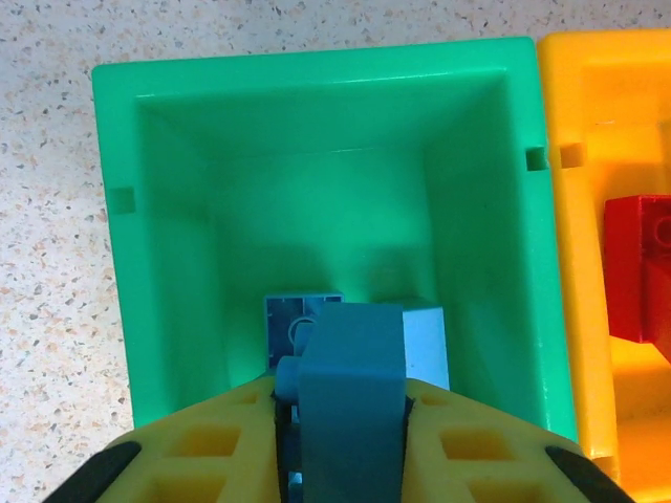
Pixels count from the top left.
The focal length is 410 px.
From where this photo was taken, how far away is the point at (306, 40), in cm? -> 18.5 cm
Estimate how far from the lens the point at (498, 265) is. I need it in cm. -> 12.7 cm
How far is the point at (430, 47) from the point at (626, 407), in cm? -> 19.6 cm
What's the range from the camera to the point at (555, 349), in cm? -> 11.3 cm
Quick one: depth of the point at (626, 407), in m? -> 0.197 m
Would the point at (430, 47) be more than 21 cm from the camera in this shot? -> No
